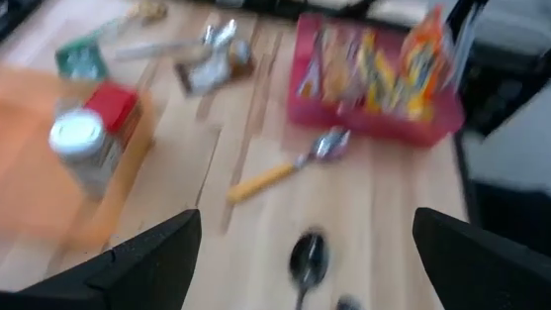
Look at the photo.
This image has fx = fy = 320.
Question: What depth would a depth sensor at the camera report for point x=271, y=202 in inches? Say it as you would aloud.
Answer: Sixteen inches.

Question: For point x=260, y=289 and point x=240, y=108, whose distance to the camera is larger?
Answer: Point x=240, y=108.

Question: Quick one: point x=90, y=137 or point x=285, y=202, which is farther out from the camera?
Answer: Point x=285, y=202.

